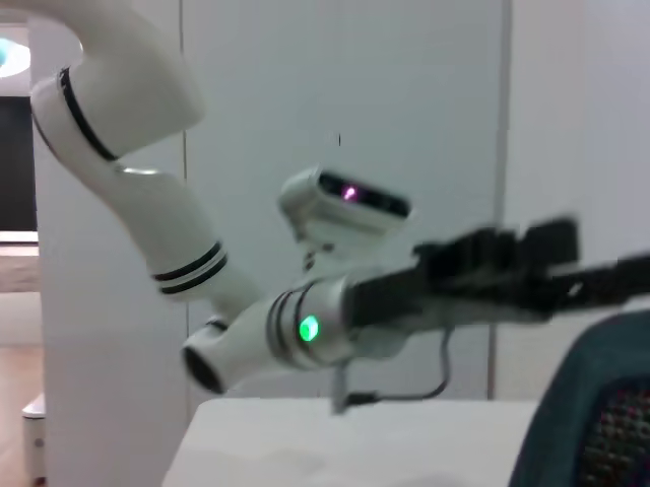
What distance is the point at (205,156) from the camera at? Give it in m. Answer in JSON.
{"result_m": 1.298}
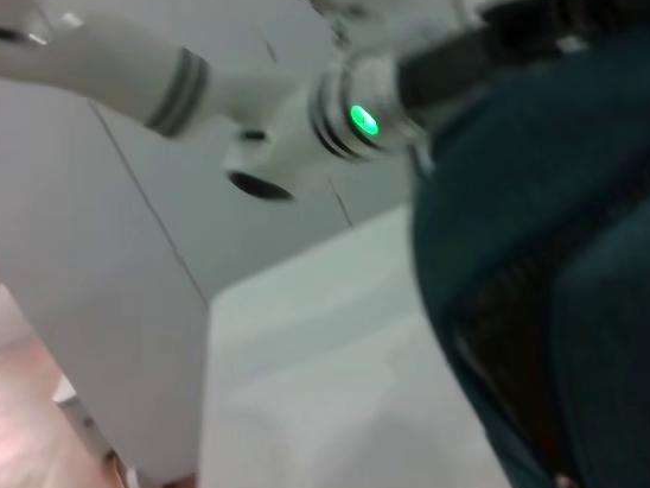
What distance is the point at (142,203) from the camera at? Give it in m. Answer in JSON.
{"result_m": 1.333}
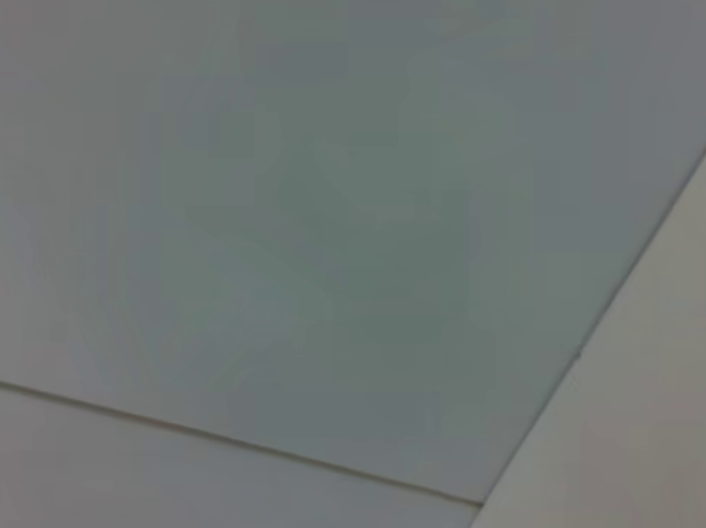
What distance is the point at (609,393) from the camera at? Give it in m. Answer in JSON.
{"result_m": 0.385}
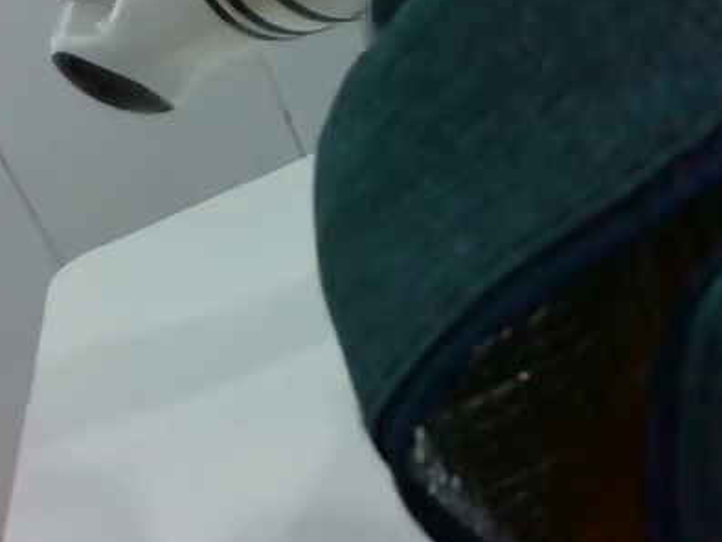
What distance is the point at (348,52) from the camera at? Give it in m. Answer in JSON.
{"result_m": 1.240}
